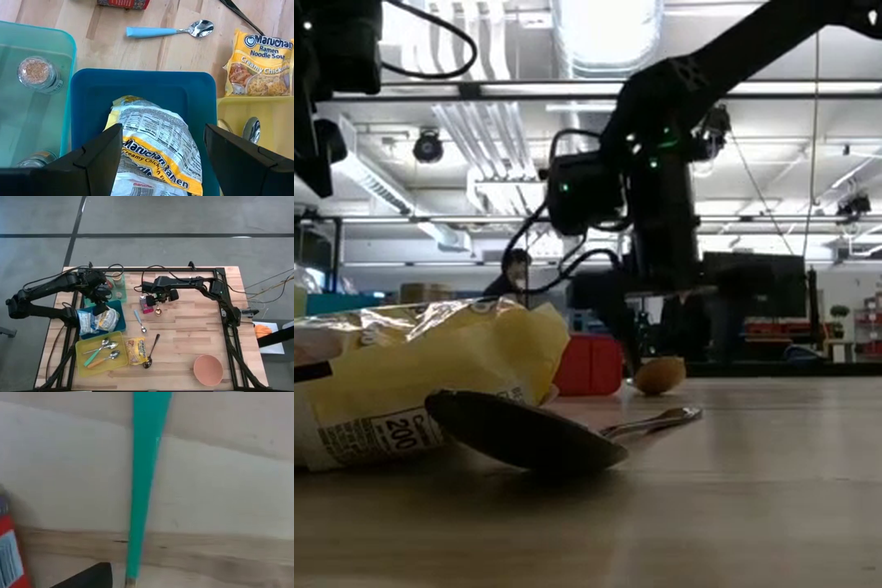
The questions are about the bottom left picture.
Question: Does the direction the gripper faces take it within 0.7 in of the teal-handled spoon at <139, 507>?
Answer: Nope.

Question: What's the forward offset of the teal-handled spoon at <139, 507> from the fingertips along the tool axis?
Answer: ~0.3 in.

